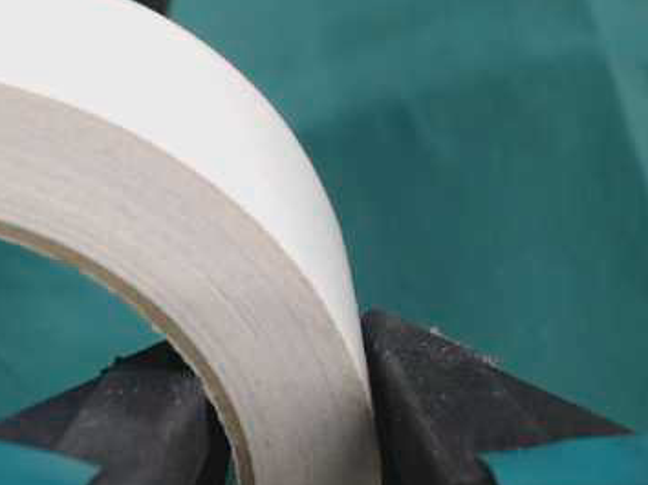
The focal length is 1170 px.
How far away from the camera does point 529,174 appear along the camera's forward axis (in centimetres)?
40.4

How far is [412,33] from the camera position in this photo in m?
0.42

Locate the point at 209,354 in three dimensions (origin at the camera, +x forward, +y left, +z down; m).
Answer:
(0.113, 0.011, 0.011)

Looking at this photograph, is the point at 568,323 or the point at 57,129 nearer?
the point at 57,129

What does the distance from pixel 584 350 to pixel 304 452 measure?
0.29 metres

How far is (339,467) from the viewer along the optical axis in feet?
0.39

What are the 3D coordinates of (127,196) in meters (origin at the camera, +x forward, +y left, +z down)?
(0.106, 0.018, -0.004)

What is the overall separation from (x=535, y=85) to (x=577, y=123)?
2.0 cm

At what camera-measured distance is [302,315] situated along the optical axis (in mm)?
112

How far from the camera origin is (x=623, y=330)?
1.281 feet

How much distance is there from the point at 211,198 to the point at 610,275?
0.31 metres

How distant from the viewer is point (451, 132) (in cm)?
41.1

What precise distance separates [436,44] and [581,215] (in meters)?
0.08

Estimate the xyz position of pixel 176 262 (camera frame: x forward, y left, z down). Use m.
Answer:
(0.109, 0.014, 0.002)

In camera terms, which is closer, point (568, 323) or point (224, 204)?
point (224, 204)

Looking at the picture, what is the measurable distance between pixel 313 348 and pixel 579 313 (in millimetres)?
292

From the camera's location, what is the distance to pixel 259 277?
110mm

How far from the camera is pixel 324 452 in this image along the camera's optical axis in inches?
4.67

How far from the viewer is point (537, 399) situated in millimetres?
101

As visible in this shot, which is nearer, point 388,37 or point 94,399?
point 94,399
